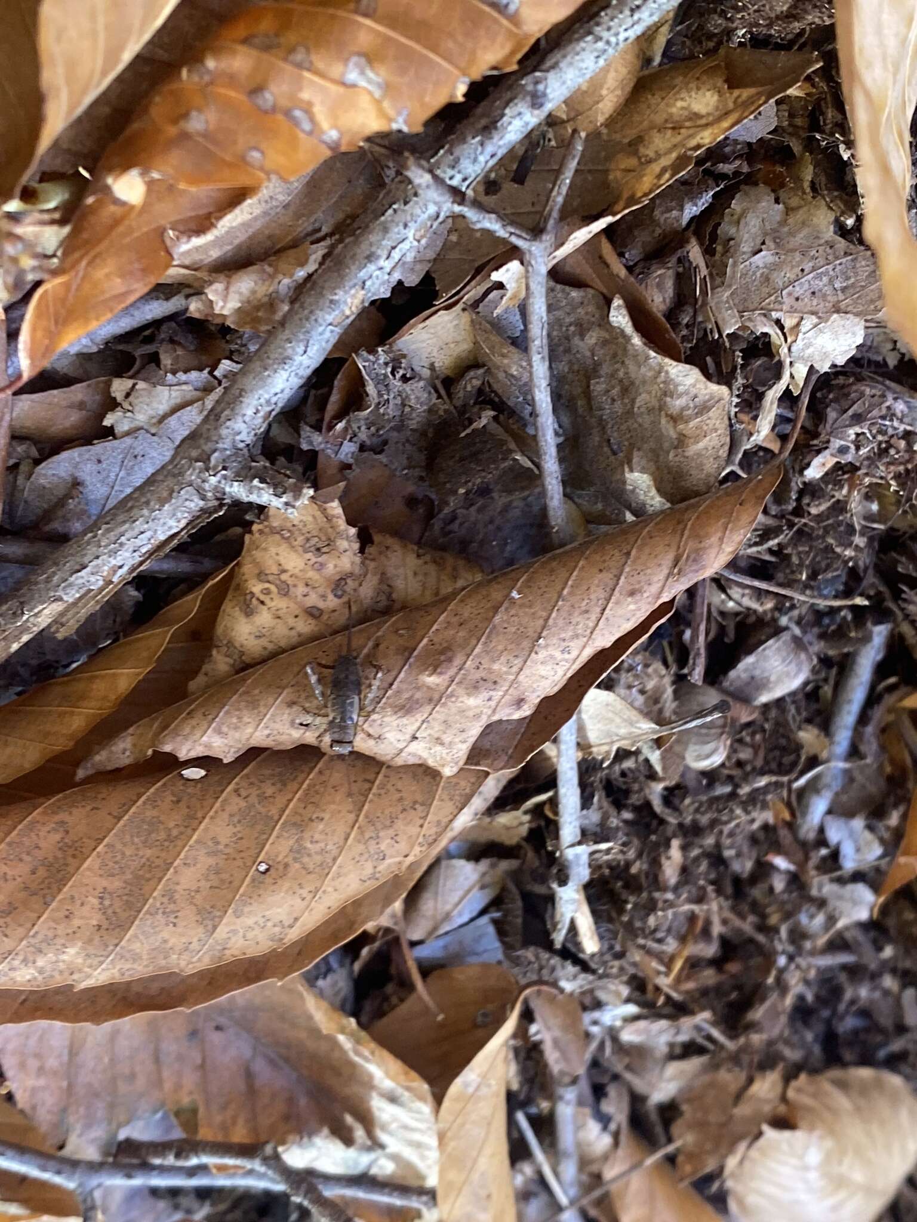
Of the decaying leaf fragment at pixel (x=467, y=647) and the thin stick at pixel (x=842, y=728), the one with the larger depth is the thin stick.
Based on the photo, the length of the decaying leaf fragment at pixel (x=467, y=647) is estimated at 9 centimeters.
From one end to the other, the thin stick at pixel (x=842, y=728) is roughly 4 centimeters.
